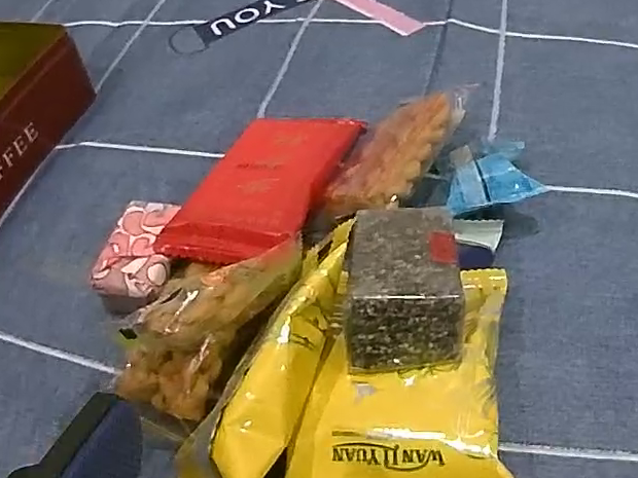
What's the actual width across the dark seeded block? A rough figure will do.
0.03 m
ok so the red packet at (x=254, y=201) and the dark seeded block, which one is further away from the camera in this shot
The red packet
What is the Euclidean distance between the red packet at (x=254, y=201) and the dark seeded block at (x=403, y=304)? A rough figure will do.
0.10 m
